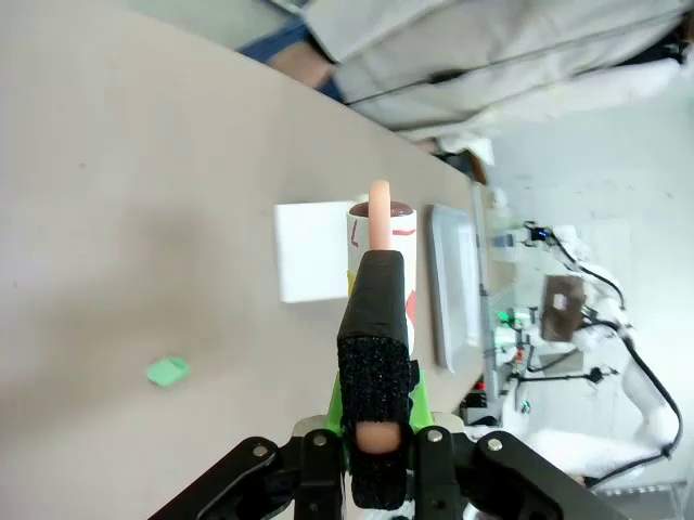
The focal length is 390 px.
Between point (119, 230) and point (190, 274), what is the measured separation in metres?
0.07

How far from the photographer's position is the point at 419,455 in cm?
9.5

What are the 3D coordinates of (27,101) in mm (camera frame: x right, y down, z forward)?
(-215, -111, 185)

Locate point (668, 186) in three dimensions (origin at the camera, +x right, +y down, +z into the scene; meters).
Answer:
(2.947, -0.728, 2.697)

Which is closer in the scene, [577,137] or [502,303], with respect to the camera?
[502,303]

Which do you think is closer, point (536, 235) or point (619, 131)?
point (536, 235)

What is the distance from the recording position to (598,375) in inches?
83.54

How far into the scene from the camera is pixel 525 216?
3538mm

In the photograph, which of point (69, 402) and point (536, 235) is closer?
point (69, 402)

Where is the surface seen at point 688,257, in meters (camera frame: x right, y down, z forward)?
(3.096, -0.081, 2.609)

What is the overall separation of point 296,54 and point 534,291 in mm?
3397

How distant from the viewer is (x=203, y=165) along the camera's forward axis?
32.5 centimetres

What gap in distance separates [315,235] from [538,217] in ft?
11.86

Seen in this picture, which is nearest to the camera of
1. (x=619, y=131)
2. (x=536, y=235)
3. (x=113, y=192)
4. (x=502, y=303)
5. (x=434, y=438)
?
(x=434, y=438)

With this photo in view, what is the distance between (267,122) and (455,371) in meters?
0.64

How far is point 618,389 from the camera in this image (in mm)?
2971

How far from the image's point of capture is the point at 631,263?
295.7 cm

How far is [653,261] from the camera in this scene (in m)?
2.83

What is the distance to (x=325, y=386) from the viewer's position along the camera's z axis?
45.6 cm

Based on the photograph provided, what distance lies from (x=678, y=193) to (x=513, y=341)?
2450 millimetres

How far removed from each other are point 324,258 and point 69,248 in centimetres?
24.9

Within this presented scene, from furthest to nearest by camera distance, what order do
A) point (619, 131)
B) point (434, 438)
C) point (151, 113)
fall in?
point (619, 131) > point (151, 113) > point (434, 438)

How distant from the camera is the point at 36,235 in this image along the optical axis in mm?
198
